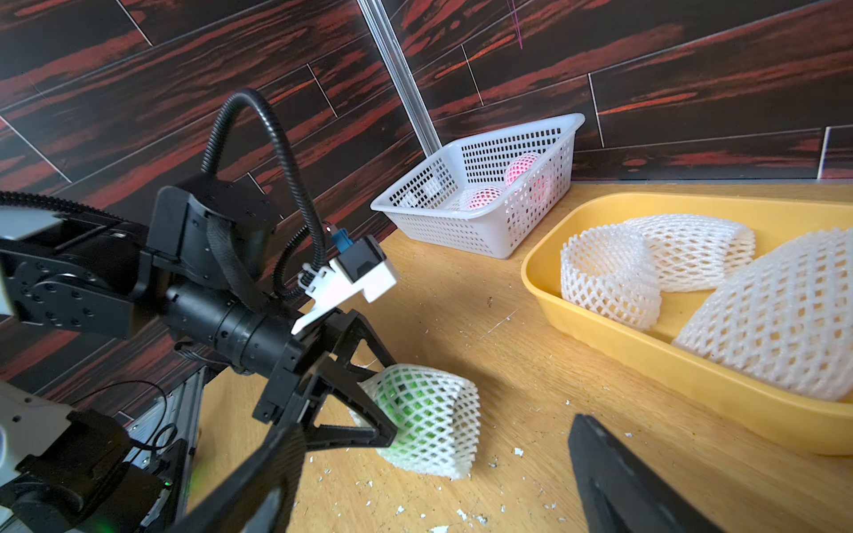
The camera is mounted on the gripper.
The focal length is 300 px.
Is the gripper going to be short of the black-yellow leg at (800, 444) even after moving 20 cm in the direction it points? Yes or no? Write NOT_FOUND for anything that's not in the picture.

NOT_FOUND

